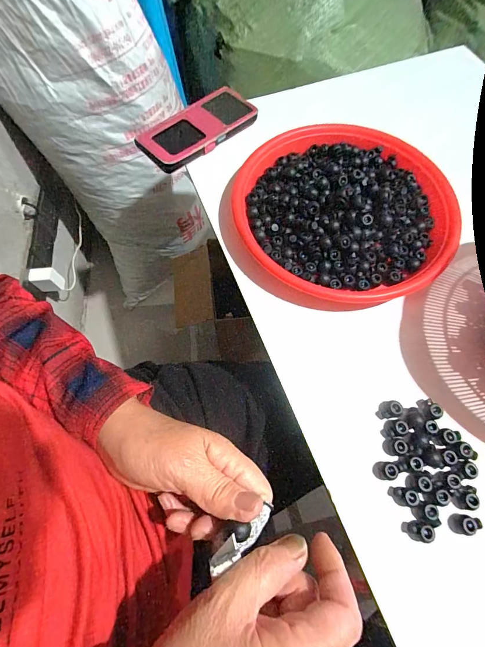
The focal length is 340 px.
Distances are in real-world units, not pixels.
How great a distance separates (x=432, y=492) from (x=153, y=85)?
27.83 inches

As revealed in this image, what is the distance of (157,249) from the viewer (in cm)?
81.6

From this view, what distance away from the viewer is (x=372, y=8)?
805mm

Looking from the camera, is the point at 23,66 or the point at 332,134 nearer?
the point at 332,134

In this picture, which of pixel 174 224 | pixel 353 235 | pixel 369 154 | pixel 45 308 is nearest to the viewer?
pixel 45 308

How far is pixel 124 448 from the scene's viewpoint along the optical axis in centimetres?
22.7

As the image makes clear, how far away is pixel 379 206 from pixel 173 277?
60.6 cm

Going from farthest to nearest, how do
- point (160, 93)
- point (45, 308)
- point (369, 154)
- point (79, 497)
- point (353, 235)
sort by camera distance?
1. point (160, 93)
2. point (369, 154)
3. point (353, 235)
4. point (45, 308)
5. point (79, 497)

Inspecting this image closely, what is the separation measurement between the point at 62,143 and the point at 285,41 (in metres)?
0.57

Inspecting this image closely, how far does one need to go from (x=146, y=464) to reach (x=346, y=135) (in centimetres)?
44.5

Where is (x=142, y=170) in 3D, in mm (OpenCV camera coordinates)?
(-197, -301, 659)

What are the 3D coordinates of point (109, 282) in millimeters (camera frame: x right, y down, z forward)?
(-383, -120, 959)

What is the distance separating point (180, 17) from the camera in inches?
36.16

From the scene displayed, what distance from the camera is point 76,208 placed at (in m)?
0.82

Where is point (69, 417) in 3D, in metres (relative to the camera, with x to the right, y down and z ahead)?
(-0.130, 0.070, 0.250)

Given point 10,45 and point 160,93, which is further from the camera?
point 160,93

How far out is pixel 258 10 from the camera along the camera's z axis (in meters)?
0.78

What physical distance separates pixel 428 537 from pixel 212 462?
0.638ft

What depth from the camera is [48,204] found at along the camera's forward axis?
79.1 cm

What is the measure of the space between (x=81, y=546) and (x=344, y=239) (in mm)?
354

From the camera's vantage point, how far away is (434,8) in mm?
911

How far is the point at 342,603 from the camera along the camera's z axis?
0.19 m

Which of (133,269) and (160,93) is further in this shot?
(133,269)
